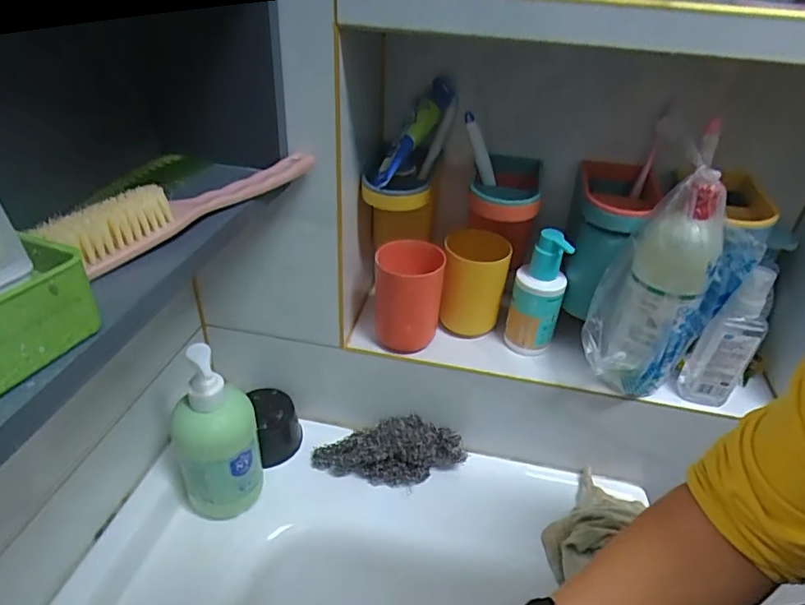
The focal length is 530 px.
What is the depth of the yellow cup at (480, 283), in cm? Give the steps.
Edges: (477, 229), (471, 338)
Real span across the line of sight ≈ 11.8 cm
Span in pixels = sqrt((477 - 471)^2 + (338 - 229)^2) = 109 px
Distance from the camera = focal length * real span / span in pixels = 530 * 11.8 / 109 = 57.4 cm
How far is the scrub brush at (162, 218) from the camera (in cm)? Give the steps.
Edges: (73, 247), (312, 156)
Real span across the line of sight ≈ 17.4 cm
Span in pixels = sqrt((312 - 73)^2 + (247 - 156)^2) = 256 px
Distance from the camera = focal length * real span / span in pixels = 530 * 17.4 / 256 = 36.0 cm
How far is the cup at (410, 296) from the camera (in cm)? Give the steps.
Edges: (410, 239), (410, 353)
Real span across the line of sight ≈ 11.8 cm
Span in pixels = 353 - 239 = 114 px
Distance from the camera = focal length * real span / span in pixels = 530 * 11.8 / 114 = 54.9 cm
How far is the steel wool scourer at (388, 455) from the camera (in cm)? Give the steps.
Edges: (311, 464), (467, 454)
Real span across the line of sight ≈ 16.8 cm
Span in pixels = sqrt((467 - 311)^2 + (464 - 454)^2) = 156 px
Distance from the camera = focal length * real span / span in pixels = 530 * 16.8 / 156 = 57.1 cm
